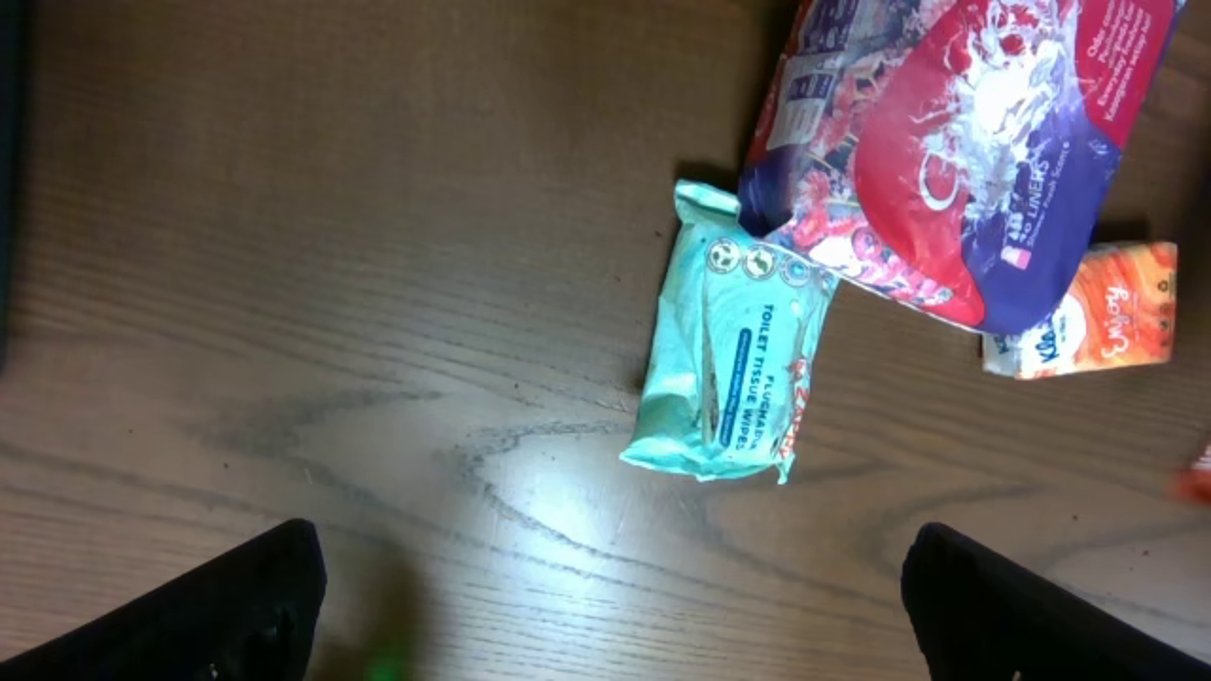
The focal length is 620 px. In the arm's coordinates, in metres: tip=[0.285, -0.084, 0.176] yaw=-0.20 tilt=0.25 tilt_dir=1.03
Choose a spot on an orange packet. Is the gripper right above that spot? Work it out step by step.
Orange packet: at (1107, 330)
Where the gripper would land: (574, 324)
Gap right in the picture: about 0.227 m
Gap up in the picture: about 0.004 m
Picture right, in the arm's axes = (cos(yaw), sin(yaw)) = (cos(-0.20), sin(-0.20)) = (0.980, -0.199)
Picture up, in the arm's axes = (-sin(yaw), cos(yaw)) = (0.199, 0.980)
Move = gap right * picture right + gap up * picture up = 0.227 * (0.980, -0.199) + 0.004 * (0.199, 0.980) = (0.223, -0.041) m
Target = tip + move = (0.285, -0.084) + (0.223, -0.041) = (0.508, -0.125) m
Distance to move = sqrt(0.223^2 + (-0.041)^2) = 0.227 m
Lined up (within 0.02 m)? 0.227 >= 0.02, so no
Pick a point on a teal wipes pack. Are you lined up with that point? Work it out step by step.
Teal wipes pack: at (746, 296)
Where the gripper would land: (574, 324)
Gap right in the picture: about 0.069 m
Gap up in the picture: about 0.018 m
Picture right, in the arm's axes = (cos(yaw), sin(yaw)) = (cos(-0.20), sin(-0.20)) = (0.980, -0.199)
Picture up, in the arm's axes = (-sin(yaw), cos(yaw)) = (0.199, 0.980)
Move = gap right * picture right + gap up * picture up = 0.069 * (0.980, -0.199) + 0.018 * (0.199, 0.980) = (0.071, 0.004) m
Target = tip + move = (0.285, -0.084) + (0.071, 0.004) = (0.356, -0.080) m
Distance to move = sqrt(0.071^2 + 0.004^2) = 0.071 m
Lined up (within 0.02 m)? 0.071 >= 0.02, so no
